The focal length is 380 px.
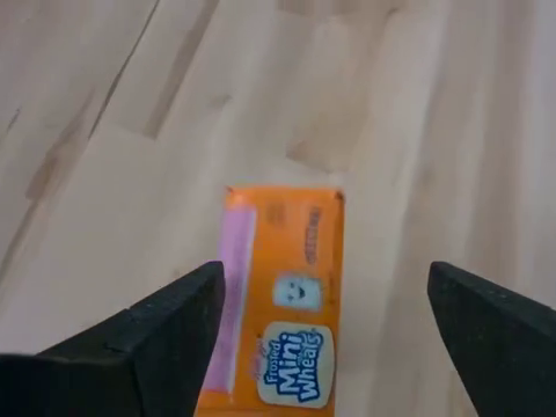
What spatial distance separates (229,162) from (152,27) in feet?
0.424

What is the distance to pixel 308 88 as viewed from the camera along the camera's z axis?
10.90 inches

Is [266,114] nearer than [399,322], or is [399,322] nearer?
[399,322]

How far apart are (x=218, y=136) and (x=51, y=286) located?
0.142 metres

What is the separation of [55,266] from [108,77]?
0.139 metres

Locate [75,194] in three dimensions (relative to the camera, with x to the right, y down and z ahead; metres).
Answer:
(-0.132, -0.009, 0.251)

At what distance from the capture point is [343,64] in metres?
0.284

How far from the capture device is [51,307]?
22.9cm

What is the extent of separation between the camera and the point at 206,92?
0.902 feet

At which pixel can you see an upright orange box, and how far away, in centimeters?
[282,307], 10.5 centimeters

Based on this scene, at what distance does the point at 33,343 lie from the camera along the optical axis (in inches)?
8.79

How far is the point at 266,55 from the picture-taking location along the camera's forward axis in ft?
0.936

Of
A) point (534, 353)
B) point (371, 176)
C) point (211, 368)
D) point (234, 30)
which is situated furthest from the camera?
point (234, 30)

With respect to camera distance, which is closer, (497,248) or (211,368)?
(211,368)

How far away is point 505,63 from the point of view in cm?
28.7

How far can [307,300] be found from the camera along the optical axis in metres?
0.105

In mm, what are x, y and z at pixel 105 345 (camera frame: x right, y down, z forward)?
(-28, 22, 61)
